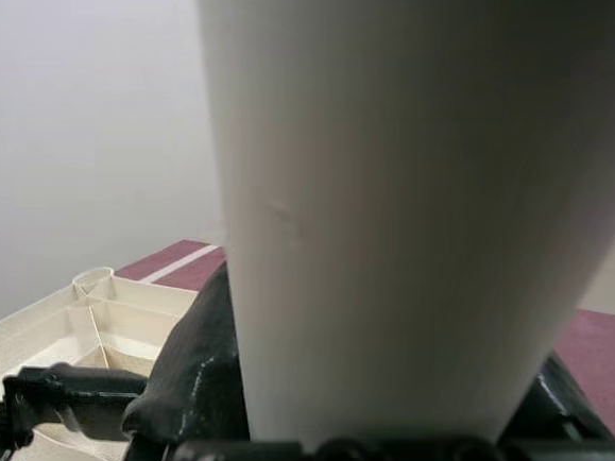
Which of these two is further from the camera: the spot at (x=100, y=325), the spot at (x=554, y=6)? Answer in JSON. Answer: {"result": "spot at (x=100, y=325)"}
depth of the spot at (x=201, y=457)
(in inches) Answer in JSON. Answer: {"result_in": 2.1}
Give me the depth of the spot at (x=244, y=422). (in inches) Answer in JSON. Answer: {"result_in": 2.7}
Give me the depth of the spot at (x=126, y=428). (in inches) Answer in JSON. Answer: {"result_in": 2.5}
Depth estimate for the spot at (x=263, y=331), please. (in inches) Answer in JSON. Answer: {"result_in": 2.6}
